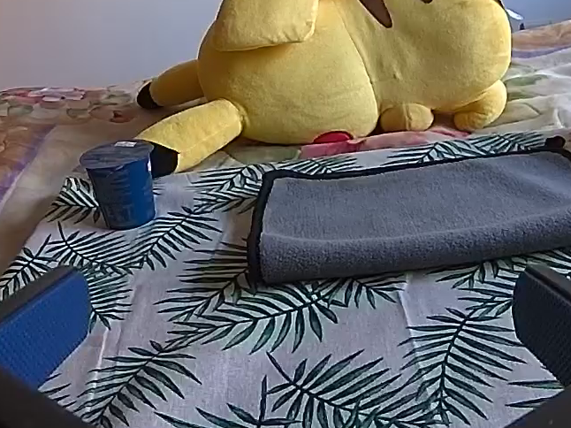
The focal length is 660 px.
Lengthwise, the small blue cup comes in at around 77 mm.
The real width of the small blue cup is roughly 52 mm.
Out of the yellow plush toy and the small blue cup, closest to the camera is the small blue cup.
